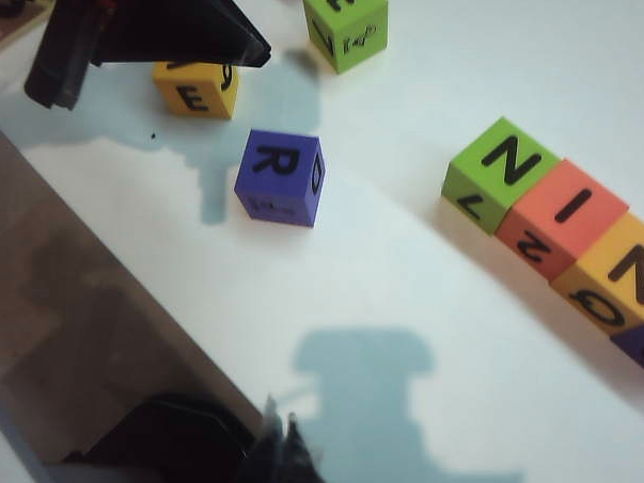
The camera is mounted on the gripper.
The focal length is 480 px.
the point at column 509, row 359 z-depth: 12.7 inches
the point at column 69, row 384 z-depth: 42.5 inches
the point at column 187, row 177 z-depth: 15.8 inches
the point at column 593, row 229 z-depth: 11.7 inches
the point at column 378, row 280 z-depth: 13.9 inches
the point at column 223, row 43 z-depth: 9.7 inches
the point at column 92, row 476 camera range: 27.0 inches
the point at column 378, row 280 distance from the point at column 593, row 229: 5.6 inches
